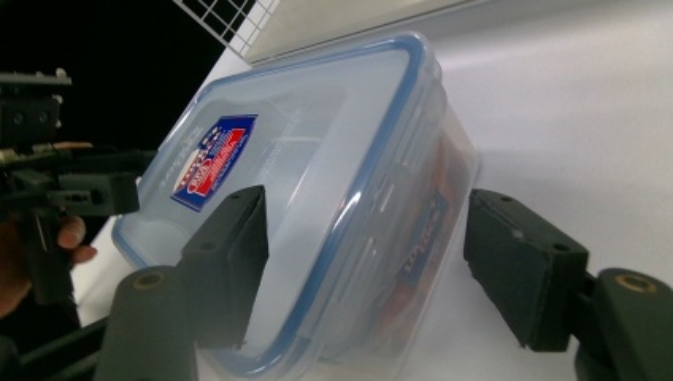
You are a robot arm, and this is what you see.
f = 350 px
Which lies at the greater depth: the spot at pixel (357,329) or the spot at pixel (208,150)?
spot at pixel (208,150)

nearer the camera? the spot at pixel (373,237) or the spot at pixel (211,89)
spot at pixel (373,237)

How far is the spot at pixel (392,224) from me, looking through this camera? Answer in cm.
10.2

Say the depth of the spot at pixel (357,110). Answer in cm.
11.6

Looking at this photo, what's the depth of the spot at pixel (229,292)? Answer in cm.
6.7

